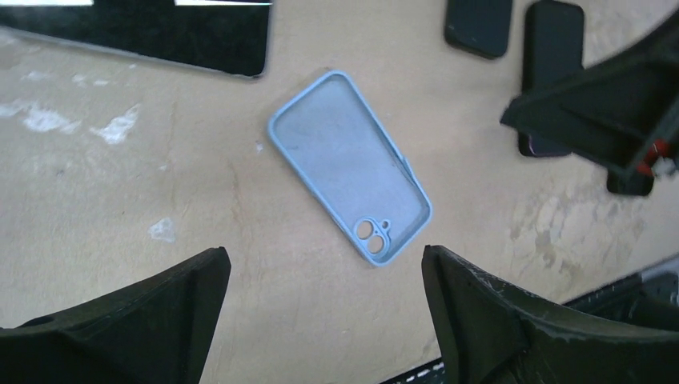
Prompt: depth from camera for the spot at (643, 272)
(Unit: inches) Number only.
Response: 18.4

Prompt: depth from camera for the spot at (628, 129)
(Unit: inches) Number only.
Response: 7.7

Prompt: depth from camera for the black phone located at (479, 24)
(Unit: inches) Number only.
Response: 11.7

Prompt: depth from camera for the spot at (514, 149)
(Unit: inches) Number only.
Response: 13.6

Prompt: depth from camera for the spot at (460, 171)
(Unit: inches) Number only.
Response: 12.6

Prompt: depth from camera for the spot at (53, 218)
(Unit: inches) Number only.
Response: 8.0

